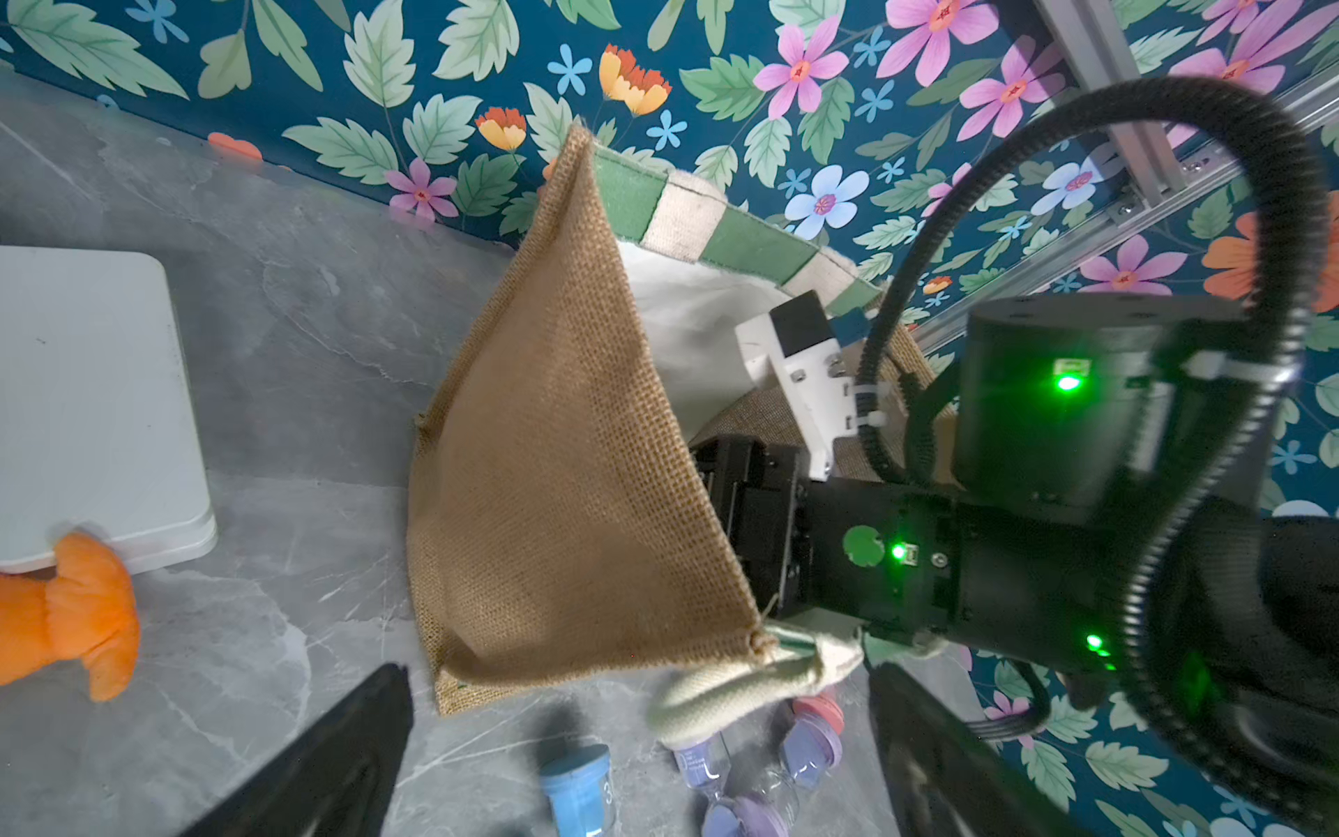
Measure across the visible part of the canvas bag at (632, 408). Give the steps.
Actual size: about 20.6 cm
Edge pixels: (556, 682), (697, 178)
Apparent size = sqrt((697 - 556)^2 + (682 - 178)^2) = 523 px
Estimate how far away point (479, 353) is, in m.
0.254
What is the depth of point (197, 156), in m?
0.326
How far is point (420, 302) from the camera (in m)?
0.379
